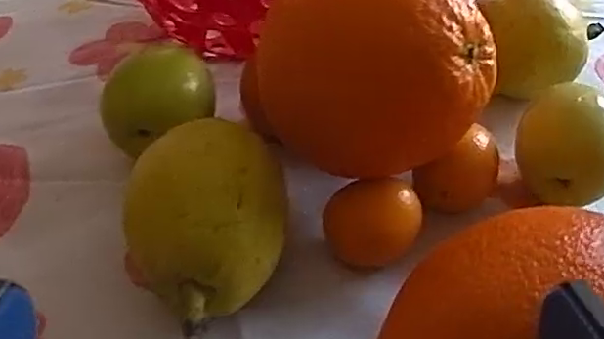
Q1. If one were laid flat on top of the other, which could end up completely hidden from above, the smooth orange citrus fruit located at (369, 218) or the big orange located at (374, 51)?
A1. The smooth orange citrus fruit.

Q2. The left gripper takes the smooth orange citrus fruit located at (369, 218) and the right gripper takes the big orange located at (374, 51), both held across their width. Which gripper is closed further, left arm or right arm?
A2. Left arm.

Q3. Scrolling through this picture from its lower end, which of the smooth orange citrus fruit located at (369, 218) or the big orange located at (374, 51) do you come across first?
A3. The smooth orange citrus fruit.

